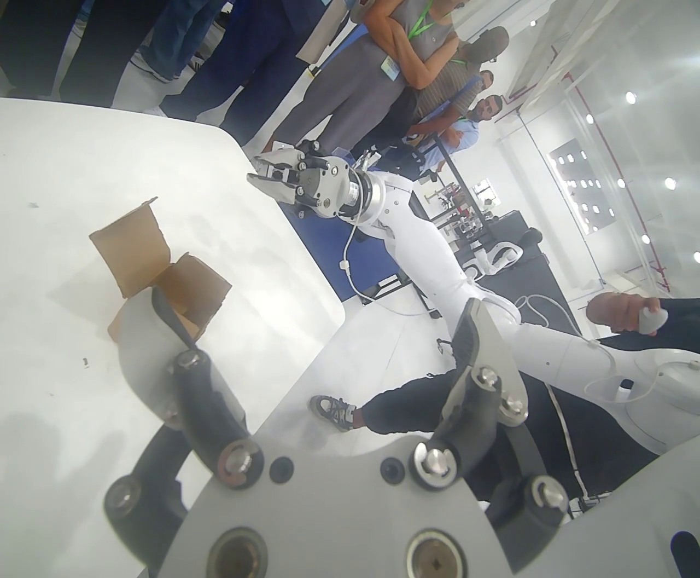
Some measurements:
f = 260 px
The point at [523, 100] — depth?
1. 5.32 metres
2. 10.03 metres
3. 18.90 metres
1. 5.32 metres
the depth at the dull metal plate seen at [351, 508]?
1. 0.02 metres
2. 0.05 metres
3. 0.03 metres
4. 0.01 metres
2. 0.05 metres
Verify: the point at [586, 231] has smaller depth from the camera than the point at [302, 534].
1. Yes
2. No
2. No
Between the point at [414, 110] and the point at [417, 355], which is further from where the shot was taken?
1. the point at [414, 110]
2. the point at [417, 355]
2. the point at [417, 355]
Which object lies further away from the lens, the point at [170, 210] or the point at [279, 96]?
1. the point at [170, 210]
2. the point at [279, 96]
2. the point at [279, 96]
